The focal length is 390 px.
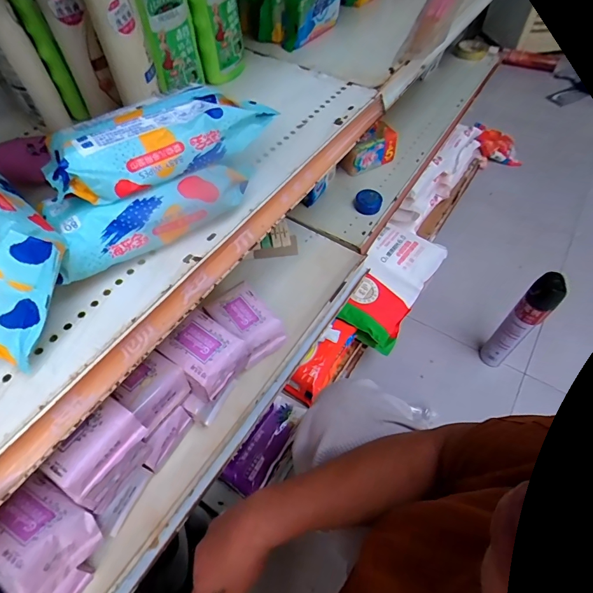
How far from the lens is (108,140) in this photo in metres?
0.280

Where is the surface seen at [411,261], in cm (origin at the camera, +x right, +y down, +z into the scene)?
(31.5, -9.7, 106.1)

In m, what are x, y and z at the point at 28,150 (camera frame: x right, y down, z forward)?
(-0.258, -0.140, 0.372)

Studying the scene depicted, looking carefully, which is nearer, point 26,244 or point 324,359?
point 26,244

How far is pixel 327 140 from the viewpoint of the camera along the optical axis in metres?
0.430

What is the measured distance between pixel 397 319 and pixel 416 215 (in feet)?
1.081

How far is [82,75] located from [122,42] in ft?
0.275

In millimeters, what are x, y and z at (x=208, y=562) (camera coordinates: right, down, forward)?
(-89, 268, 391)

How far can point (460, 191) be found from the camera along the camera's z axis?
134.6cm

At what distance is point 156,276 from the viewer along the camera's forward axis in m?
0.319

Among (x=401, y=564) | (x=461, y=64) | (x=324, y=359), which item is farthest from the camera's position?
(x=461, y=64)

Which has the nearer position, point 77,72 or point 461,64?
point 77,72

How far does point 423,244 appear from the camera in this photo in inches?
42.76

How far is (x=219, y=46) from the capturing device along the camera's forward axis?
18.06 inches

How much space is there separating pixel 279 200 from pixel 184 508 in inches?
16.31

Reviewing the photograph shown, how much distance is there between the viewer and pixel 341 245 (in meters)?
0.744

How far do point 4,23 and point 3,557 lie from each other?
1.586ft

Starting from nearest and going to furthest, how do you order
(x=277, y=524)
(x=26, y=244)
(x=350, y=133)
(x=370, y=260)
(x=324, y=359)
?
(x=26, y=244)
(x=277, y=524)
(x=350, y=133)
(x=324, y=359)
(x=370, y=260)

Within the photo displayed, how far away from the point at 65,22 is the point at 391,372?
0.964m

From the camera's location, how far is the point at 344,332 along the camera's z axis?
3.006 feet

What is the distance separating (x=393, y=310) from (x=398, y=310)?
1.5 centimetres

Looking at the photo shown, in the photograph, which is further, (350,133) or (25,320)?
(350,133)

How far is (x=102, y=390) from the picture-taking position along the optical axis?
0.286 meters
